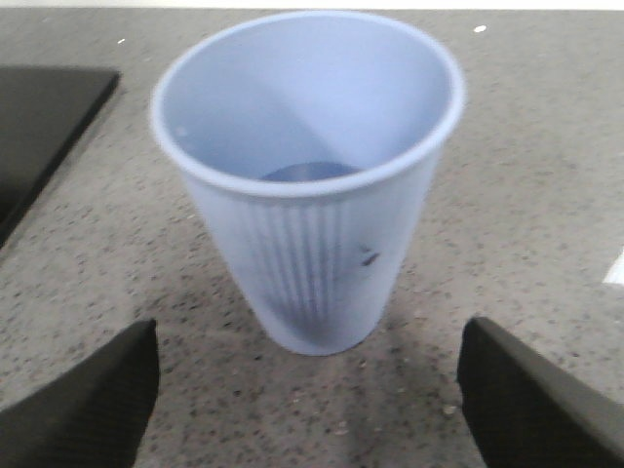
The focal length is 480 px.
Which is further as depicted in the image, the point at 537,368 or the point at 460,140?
the point at 460,140

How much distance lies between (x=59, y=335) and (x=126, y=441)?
0.14 meters

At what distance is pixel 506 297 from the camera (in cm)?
20.9

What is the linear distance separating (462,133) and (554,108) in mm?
61

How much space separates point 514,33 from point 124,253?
308mm

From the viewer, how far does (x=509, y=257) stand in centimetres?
22.3

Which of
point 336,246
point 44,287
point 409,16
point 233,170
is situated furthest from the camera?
point 409,16

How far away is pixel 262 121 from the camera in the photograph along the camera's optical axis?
173mm

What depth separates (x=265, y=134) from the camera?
0.18 m

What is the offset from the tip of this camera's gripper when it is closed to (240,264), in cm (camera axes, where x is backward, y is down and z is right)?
(-2.7, -1.9, -2.4)

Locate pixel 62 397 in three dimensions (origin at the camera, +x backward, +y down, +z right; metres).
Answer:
(-0.079, 0.028, -0.040)

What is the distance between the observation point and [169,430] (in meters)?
0.18

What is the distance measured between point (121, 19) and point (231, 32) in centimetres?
31.0

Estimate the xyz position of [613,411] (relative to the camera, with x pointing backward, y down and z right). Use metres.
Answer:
(-0.075, 0.029, 0.047)

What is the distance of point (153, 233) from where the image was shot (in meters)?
0.25

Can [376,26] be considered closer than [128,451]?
No

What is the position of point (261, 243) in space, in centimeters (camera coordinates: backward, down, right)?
(-12.4, 0.5, -1.2)

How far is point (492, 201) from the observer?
0.25 metres

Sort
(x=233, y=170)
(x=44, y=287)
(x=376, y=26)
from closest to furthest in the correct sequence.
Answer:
(x=376, y=26) → (x=233, y=170) → (x=44, y=287)

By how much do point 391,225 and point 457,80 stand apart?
44mm

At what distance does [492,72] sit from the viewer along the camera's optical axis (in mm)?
323

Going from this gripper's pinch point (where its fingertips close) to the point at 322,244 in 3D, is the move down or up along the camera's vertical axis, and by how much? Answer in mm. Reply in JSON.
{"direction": "up", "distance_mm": 26}

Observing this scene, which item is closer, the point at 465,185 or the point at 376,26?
the point at 376,26

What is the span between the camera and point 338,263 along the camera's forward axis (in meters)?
0.13

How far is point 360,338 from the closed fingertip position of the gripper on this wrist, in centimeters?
8.0

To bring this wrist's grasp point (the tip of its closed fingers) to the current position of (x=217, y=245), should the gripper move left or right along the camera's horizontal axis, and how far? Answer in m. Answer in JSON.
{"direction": "left", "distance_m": 0.031}

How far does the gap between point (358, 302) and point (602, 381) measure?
0.337 ft
